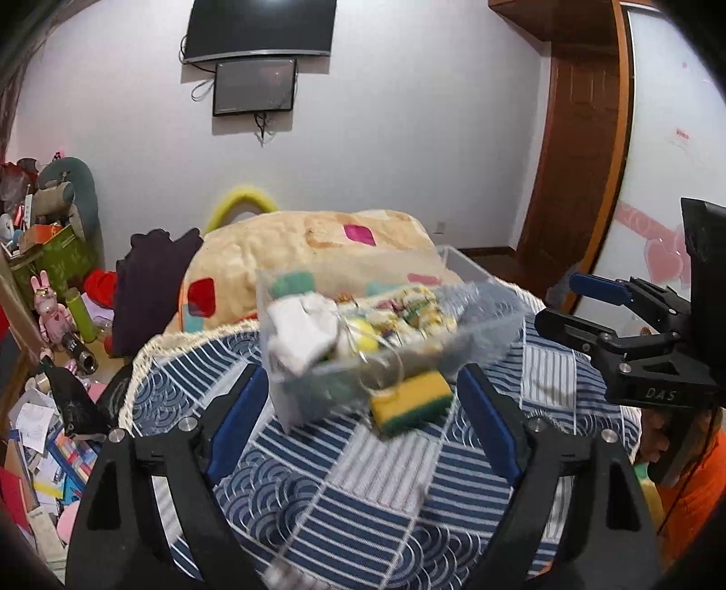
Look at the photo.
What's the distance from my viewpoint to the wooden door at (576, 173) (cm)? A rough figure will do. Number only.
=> 144
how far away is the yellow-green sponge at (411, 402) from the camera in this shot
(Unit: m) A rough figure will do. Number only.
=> 0.20
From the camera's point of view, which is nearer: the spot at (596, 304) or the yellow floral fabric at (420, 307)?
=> yellow floral fabric at (420, 307)
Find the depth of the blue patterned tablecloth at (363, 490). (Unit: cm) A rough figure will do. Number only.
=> 17
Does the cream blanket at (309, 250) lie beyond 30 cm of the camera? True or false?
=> True.
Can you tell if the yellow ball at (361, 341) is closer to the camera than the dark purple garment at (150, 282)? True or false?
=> True.
